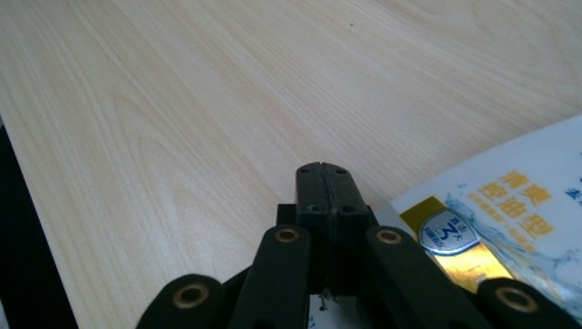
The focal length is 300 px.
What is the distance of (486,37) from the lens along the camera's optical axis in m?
0.14

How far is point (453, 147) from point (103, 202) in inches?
6.87

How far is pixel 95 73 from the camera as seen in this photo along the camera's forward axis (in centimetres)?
19.6

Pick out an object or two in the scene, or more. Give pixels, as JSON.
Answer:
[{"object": "glossy white pouch", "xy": [507, 211]}]

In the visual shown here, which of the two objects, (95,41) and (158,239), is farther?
(95,41)

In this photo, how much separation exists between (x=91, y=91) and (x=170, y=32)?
64 millimetres

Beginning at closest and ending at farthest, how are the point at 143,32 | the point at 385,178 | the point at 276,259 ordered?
1. the point at 276,259
2. the point at 385,178
3. the point at 143,32

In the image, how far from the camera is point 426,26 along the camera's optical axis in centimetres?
15.5

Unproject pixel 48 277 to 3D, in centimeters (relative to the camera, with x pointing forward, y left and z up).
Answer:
(15.0, 12.2, -5.7)

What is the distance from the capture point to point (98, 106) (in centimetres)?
18.4

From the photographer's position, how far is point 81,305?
5.45 inches

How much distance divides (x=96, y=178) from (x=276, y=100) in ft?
0.35

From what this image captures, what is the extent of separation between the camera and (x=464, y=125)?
0.431 feet

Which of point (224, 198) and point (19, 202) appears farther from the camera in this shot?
point (19, 202)

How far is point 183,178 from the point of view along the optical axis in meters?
0.15

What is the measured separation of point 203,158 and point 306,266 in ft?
0.35

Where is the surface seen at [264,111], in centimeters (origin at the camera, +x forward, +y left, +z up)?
(15.7, 1.3, 2.8)

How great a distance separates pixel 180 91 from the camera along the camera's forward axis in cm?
17.4
